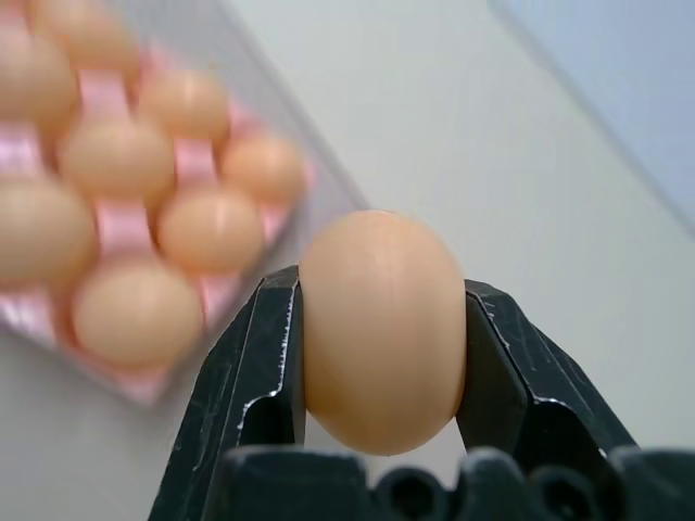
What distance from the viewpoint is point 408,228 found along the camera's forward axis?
8.6 cm

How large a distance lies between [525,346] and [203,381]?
5.0 centimetres

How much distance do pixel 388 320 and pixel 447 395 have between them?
0.02 meters

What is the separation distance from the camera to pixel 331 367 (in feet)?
0.25

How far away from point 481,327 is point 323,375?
1.15 inches

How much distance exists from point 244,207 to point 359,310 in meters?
0.12

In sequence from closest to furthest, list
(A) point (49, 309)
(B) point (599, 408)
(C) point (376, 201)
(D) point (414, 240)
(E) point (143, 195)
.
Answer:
(B) point (599, 408) → (D) point (414, 240) → (A) point (49, 309) → (E) point (143, 195) → (C) point (376, 201)

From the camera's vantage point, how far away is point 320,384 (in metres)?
0.08

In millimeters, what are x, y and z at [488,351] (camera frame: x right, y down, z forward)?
(24, 15, 70)

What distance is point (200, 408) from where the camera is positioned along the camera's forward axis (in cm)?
6.1

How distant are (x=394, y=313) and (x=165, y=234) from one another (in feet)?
0.41

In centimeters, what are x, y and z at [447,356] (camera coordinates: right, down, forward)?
(1.9, 1.7, 7.6)

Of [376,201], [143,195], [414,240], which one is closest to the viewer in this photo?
[414,240]

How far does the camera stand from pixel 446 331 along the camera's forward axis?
7.6 centimetres

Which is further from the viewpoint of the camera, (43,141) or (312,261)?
(43,141)

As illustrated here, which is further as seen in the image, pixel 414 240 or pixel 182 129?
pixel 182 129

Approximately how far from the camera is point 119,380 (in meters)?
0.14

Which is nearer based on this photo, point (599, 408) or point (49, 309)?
point (599, 408)

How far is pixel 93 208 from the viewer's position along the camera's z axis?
0.518 feet

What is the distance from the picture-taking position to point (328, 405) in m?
0.08

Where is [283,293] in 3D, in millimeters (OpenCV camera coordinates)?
(-11, 6, 79)

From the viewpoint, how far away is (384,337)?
74mm
